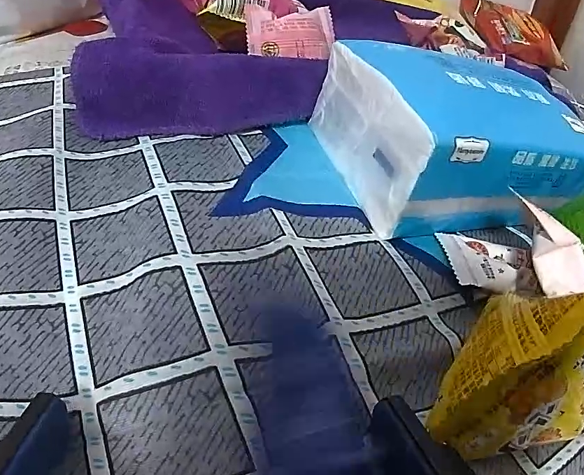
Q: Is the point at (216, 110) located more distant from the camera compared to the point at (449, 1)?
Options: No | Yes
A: No
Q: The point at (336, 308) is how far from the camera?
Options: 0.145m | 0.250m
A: 0.145m
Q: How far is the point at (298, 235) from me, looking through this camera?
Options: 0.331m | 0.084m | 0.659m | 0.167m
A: 0.167m
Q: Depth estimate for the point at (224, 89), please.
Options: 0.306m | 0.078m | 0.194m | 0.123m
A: 0.194m
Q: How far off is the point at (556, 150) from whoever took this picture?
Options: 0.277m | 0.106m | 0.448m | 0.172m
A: 0.172m
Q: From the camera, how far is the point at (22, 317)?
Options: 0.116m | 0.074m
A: 0.116m
